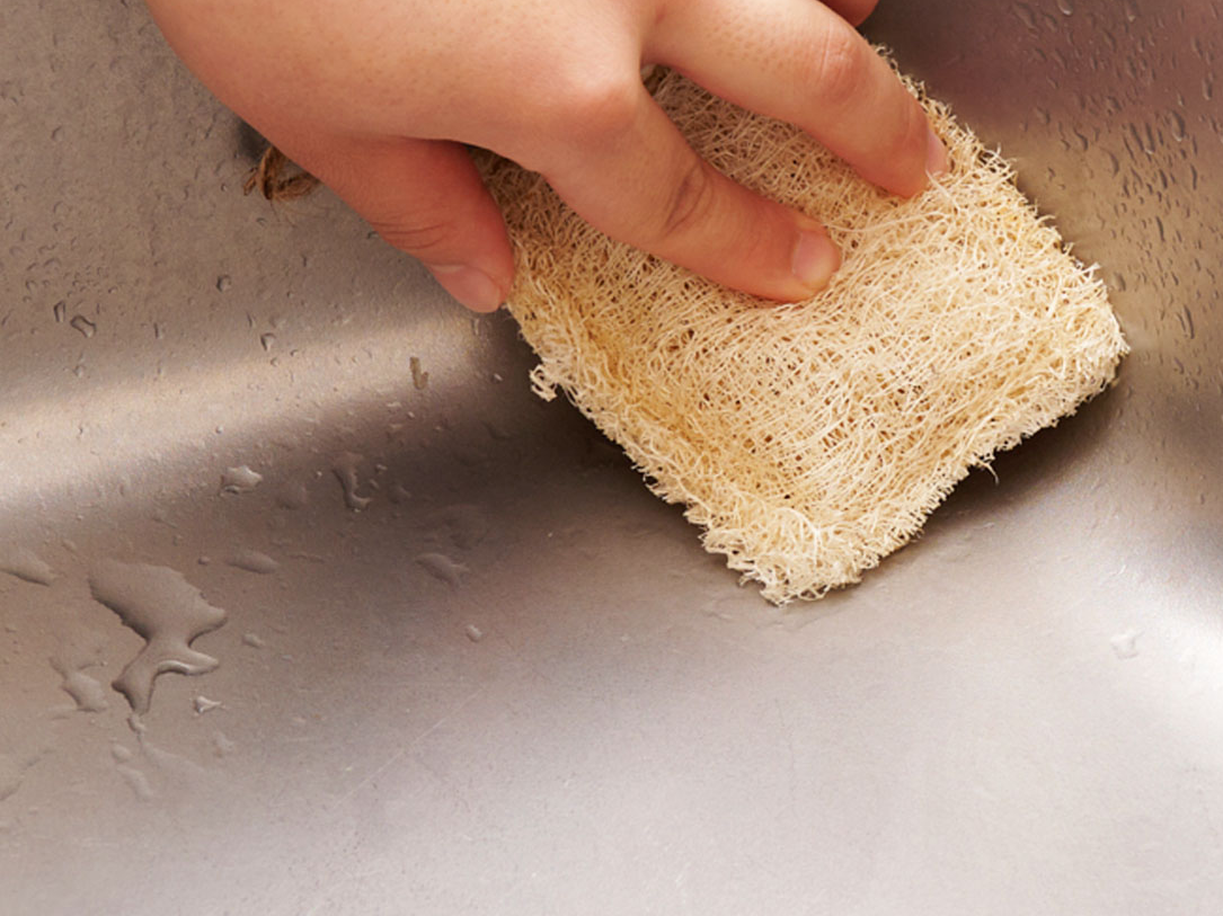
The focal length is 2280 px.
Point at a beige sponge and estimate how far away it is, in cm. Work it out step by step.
Pixel: (818, 366)
Endpoints: (529, 340), (1122, 354)
Size in the image = sqrt((1122 - 529)**2 + (354 - 340)**2) = 593 px
Physical size ~ 10.6 cm
Distance = focal length * physical size / size in the image = 2280 * 10.6 / 593 = 40.8 cm
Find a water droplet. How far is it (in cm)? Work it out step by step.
Pixel: (156, 623)
Endpoints: (132, 565), (182, 674)
Size in the image = sqrt((182 - 132)**2 + (674 - 565)**2) = 120 px
Physical size ~ 2.2 cm
Distance = focal length * physical size / size in the image = 2280 * 2.2 / 120 = 41.8 cm
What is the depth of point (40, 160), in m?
0.418
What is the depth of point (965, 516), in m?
0.418
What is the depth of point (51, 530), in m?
0.427
